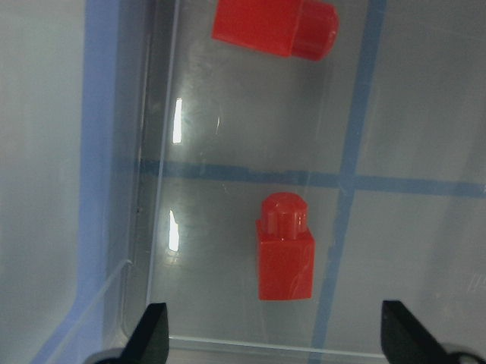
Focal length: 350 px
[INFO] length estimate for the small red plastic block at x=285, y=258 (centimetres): 6
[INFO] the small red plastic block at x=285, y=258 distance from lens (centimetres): 19
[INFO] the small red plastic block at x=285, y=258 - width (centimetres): 3
